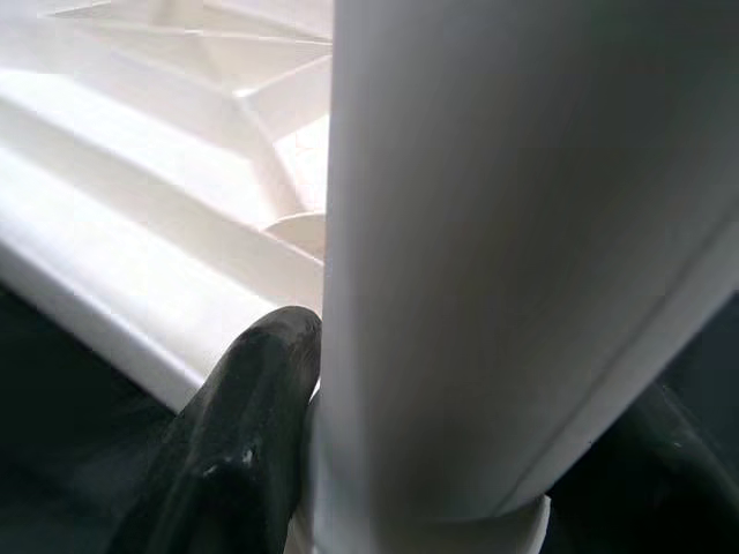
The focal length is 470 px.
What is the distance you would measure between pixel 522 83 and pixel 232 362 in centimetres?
5.3

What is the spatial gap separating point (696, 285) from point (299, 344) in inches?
2.27

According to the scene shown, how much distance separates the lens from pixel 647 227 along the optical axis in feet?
0.173

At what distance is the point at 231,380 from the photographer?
6.4 cm

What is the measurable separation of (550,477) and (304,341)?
0.040 meters

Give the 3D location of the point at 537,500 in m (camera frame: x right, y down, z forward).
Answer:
(0.024, 0.032, 0.065)

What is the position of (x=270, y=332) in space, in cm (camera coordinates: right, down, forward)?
(-1.6, 1.0, 7.4)

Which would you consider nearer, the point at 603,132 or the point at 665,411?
the point at 603,132

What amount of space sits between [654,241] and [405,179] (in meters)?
0.031

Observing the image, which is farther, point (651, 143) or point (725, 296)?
point (725, 296)

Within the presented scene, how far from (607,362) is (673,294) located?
0.013 metres

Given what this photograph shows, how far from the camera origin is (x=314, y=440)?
68 mm

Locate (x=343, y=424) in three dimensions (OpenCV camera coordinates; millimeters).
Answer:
(-4, 21, 63)

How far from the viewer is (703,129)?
0.142ft

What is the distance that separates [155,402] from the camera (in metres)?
0.130

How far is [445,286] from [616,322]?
2.4 centimetres

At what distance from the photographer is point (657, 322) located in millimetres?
65

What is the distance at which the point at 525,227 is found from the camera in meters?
0.052

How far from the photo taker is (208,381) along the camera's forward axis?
2.66 inches

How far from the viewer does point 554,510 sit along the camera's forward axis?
6.2cm

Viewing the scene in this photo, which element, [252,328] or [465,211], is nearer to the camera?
[465,211]
